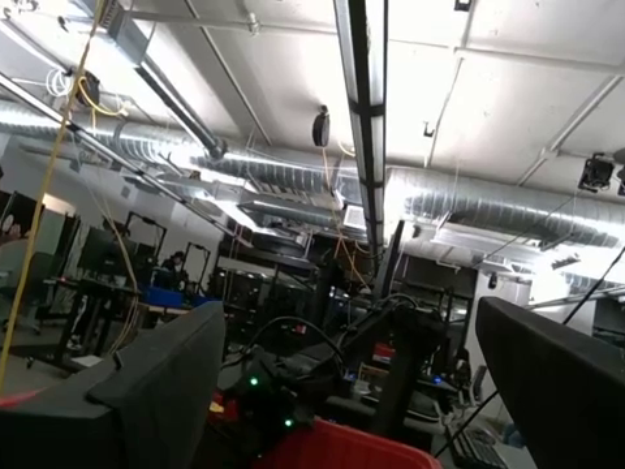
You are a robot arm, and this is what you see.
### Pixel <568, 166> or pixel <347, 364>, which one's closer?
pixel <347, 364>

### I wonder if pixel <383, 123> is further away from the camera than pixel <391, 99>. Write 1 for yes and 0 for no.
0

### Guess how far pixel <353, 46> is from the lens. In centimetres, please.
181

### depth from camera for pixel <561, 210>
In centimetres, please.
392

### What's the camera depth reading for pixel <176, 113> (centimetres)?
400

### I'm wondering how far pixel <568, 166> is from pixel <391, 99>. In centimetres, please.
167

